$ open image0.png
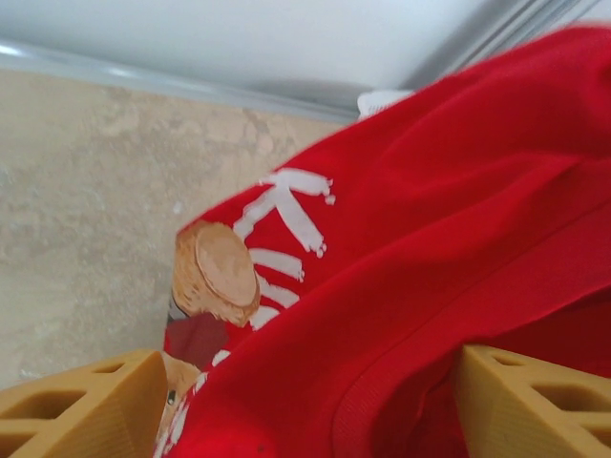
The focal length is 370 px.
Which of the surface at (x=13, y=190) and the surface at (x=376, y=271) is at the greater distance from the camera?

surface at (x=13, y=190)

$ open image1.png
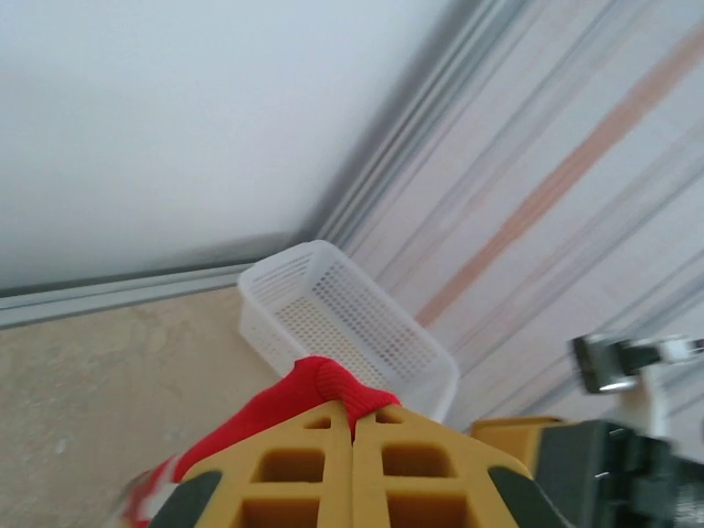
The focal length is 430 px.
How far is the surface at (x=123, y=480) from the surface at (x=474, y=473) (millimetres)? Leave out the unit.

497

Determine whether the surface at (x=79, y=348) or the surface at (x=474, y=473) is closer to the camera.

surface at (x=474, y=473)

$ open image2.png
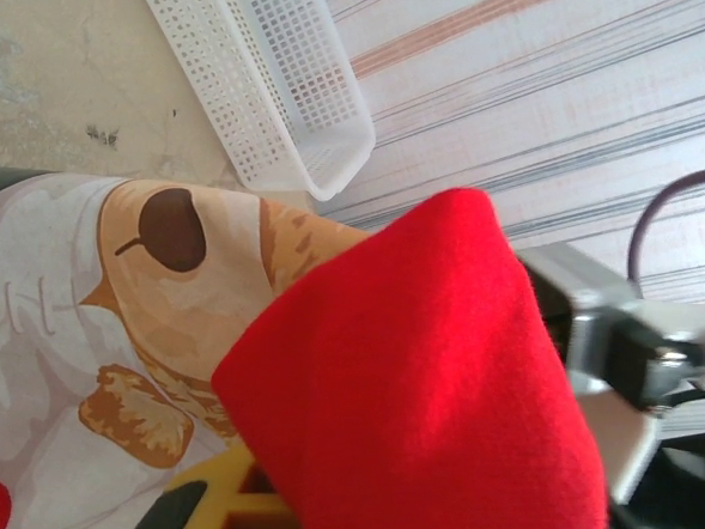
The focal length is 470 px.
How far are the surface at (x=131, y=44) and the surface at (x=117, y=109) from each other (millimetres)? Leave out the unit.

81

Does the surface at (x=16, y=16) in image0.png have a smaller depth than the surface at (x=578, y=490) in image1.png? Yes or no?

No.

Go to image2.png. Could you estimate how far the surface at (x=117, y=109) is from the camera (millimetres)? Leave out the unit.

420

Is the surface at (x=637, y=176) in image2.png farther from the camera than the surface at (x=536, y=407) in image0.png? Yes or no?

Yes.

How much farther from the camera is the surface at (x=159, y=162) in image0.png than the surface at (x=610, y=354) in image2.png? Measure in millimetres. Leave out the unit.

237

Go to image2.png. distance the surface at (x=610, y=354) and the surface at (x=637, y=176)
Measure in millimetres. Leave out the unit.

561

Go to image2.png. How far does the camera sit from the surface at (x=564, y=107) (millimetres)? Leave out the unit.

609

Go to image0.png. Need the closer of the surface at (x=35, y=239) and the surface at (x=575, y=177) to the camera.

surface at (x=575, y=177)

